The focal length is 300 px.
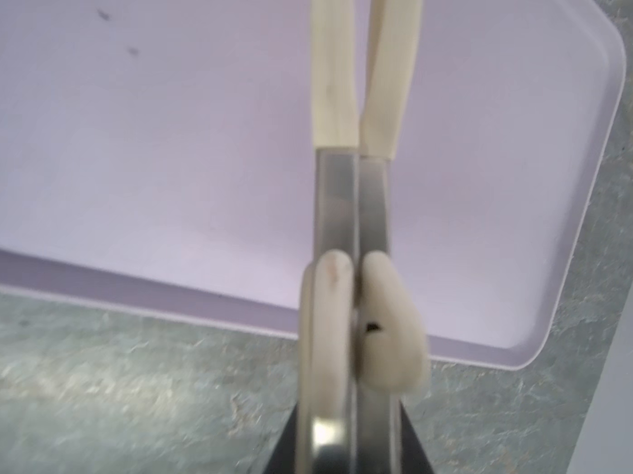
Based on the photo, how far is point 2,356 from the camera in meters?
0.142

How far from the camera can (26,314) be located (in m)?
0.142

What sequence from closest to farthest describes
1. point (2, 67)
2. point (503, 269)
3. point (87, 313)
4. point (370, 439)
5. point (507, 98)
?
point (370, 439), point (2, 67), point (87, 313), point (507, 98), point (503, 269)

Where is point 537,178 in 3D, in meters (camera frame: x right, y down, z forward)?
(0.175, -0.043, 0.225)

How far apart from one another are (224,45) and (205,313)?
0.123m

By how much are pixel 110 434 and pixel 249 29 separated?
196 mm

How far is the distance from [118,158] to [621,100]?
1.302ft

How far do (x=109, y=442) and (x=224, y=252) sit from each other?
0.101m

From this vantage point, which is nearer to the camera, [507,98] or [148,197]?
[148,197]

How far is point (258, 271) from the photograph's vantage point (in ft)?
0.551

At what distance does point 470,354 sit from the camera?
0.225m

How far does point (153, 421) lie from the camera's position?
16.5cm

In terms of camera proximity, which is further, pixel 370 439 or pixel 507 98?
pixel 507 98

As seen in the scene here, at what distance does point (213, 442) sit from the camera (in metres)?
0.177

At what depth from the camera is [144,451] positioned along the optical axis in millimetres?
166

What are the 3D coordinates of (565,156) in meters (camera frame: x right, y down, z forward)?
(0.206, -0.062, 0.231)

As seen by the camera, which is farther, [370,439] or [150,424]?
[150,424]

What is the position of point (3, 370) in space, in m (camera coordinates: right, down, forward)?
(-0.131, 0.053, 0.143)

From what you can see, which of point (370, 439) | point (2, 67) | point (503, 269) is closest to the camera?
point (370, 439)

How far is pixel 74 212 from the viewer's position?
0.139 metres

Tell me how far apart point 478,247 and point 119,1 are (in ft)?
0.784

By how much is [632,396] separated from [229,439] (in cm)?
39.6

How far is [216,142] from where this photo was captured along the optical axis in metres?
0.151
